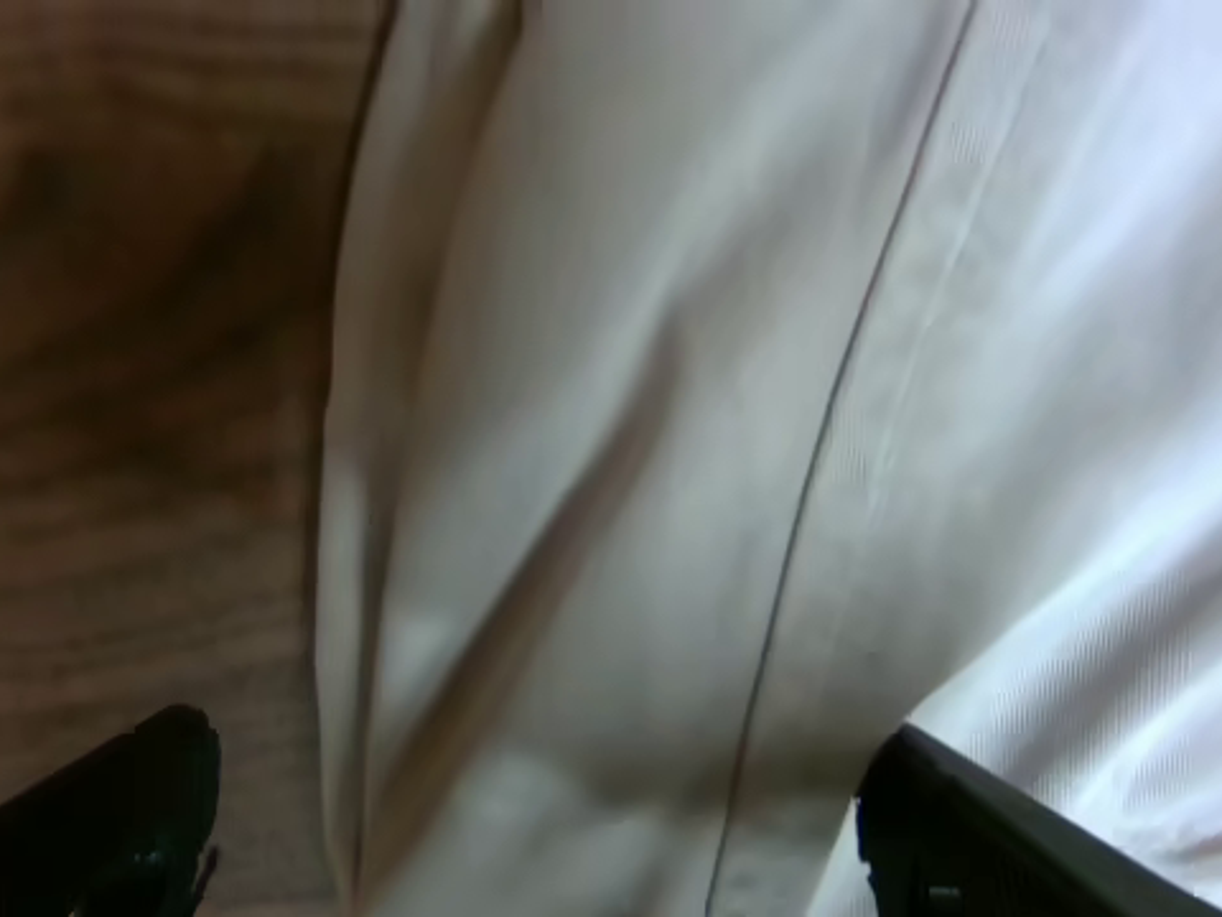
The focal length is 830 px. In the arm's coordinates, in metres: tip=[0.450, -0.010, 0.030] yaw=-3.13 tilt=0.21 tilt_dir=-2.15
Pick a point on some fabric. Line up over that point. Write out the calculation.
Fabric: pixel (843, 421)
Going straight down, the gripper lands at: (515, 628)
Error right in the picture ≈ 0.049 m
Error up in the picture ≈ 0.031 m
Picture right, in the arm's axes = (cos(yaw), sin(yaw)) = (cos(-3.13), sin(-3.13)) = (-1.000, -0.012)
Picture up, in the arm's axes = (-sin(yaw), cos(yaw)) = (0.012, -1.000)
Move = error right * picture right + error up * picture up = 0.049 * (-1.000, -0.012) + 0.031 * (0.012, -1.000) = (-0.049, -0.032) m
New position = tip + move = (0.450, -0.010) + (-0.049, -0.032) = (0.401, -0.042) m
Length of the move = sqrt((-0.049)^2 + (-0.032)^2) = 0.059 m
Already lined up (within 0.02 m)? 0.059 >= 0.02, so no
